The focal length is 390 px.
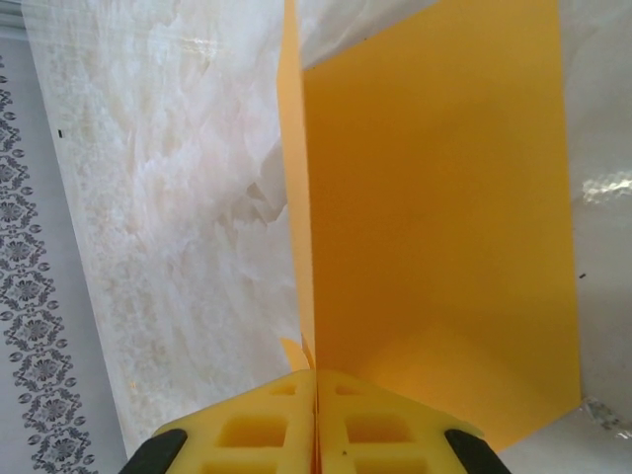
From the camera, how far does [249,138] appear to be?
170mm

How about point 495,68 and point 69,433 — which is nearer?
point 495,68

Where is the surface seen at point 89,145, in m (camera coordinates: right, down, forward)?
(-0.230, -0.097, 0.389)

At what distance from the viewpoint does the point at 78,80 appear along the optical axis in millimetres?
381

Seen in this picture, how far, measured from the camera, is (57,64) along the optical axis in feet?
1.44

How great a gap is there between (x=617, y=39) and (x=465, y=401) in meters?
0.09

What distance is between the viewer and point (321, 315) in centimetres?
13.4

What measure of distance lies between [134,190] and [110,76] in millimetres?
91

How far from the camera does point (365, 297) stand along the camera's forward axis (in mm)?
121

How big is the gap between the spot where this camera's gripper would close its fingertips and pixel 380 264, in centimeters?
4.0

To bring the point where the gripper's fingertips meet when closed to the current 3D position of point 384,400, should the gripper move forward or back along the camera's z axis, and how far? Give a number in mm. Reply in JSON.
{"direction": "back", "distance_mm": 20}

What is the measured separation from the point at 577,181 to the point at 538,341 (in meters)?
0.04

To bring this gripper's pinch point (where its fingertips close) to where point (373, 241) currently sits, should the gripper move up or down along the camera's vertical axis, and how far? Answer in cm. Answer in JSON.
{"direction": "up", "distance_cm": 3.5}

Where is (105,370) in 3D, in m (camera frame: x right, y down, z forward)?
(-0.317, 0.195, 0.578)

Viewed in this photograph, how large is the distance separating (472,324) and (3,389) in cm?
65.5

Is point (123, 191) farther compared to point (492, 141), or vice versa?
point (123, 191)

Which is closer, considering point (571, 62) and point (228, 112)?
point (571, 62)

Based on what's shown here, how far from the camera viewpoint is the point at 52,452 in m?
0.54

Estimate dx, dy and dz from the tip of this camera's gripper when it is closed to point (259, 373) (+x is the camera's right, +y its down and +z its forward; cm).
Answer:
(-3.0, 3.3, 10.7)

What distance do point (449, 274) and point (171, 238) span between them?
20.8 centimetres

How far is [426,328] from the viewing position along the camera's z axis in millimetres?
108

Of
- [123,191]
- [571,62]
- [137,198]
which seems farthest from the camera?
[123,191]

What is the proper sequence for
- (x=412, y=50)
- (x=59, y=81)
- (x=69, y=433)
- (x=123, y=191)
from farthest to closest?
(x=69, y=433) → (x=59, y=81) → (x=123, y=191) → (x=412, y=50)

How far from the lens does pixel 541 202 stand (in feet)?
0.28

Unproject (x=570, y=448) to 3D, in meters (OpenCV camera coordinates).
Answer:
(0.060, 0.049, 0.091)

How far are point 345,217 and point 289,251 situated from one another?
0.05m

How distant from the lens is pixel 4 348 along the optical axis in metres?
0.53
